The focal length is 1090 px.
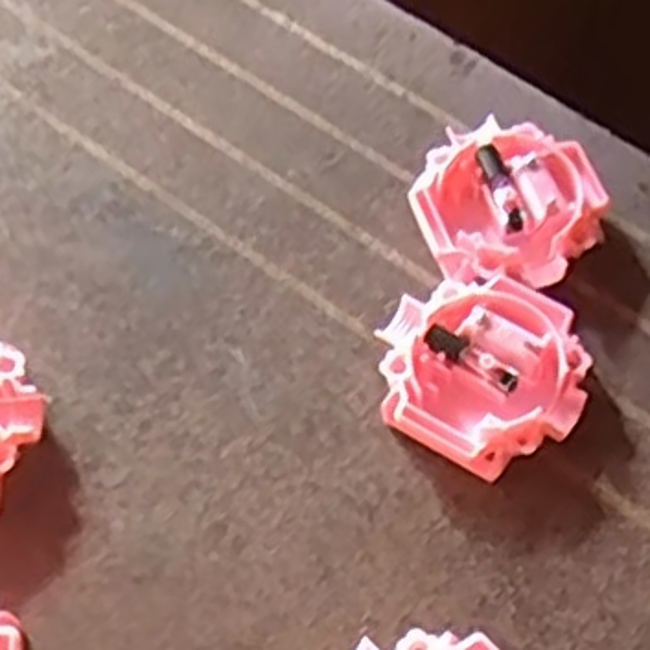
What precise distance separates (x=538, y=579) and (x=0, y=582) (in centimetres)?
13.3

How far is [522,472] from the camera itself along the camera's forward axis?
27.9cm

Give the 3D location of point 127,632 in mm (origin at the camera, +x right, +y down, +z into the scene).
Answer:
(-48, 75, 266)

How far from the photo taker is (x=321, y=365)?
301 millimetres

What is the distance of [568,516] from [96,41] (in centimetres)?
21.5

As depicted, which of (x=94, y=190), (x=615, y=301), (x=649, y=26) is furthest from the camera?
(x=649, y=26)

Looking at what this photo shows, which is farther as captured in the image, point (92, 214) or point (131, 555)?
point (92, 214)

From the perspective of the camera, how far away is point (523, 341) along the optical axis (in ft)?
0.928

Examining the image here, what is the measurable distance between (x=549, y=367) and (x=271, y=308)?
0.266 ft

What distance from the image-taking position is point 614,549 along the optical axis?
0.873 feet

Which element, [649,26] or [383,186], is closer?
[383,186]

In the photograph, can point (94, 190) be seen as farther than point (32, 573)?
Yes

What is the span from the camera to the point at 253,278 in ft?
1.042

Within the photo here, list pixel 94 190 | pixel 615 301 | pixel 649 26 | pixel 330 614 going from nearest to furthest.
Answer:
pixel 330 614 → pixel 615 301 → pixel 94 190 → pixel 649 26

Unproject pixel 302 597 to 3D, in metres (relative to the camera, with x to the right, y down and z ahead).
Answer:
(-0.006, 0.067, 0.267)

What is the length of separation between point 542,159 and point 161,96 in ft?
0.399

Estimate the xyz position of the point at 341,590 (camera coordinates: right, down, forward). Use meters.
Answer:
(0.004, 0.066, 0.268)

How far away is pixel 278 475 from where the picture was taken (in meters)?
0.285

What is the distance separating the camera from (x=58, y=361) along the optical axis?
0.308m

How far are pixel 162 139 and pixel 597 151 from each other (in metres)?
0.133

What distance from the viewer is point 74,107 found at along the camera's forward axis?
1.165 feet

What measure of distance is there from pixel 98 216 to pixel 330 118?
0.076 meters

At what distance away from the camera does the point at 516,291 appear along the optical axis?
0.294 m
